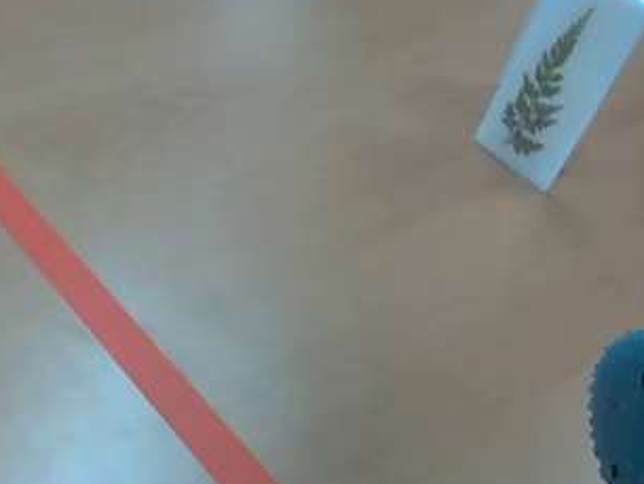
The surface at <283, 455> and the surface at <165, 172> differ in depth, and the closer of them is the surface at <283, 455>.
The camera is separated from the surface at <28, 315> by 32.9 cm.
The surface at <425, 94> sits 52.7 cm from the camera.
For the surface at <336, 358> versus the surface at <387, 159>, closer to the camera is the surface at <336, 358>.
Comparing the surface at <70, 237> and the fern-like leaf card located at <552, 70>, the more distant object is the fern-like leaf card located at <552, 70>.
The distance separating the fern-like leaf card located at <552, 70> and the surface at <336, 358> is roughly 22.5 cm.
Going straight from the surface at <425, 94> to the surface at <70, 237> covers 25.1 cm.
